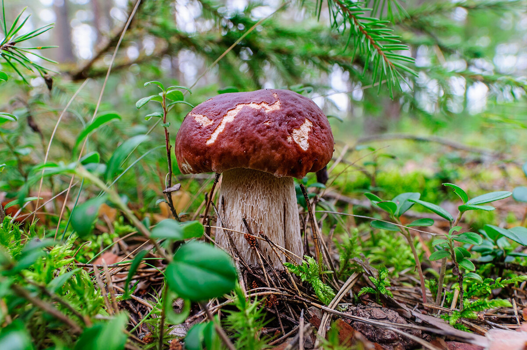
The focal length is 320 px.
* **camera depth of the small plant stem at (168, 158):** 201 mm.
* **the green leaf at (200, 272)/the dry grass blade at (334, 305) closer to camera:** The green leaf.
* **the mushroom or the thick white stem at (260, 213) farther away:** The thick white stem.
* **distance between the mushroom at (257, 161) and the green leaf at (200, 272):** 79 mm.
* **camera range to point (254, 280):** 193 mm.
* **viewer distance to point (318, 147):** 187 mm.
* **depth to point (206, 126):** 186 mm.
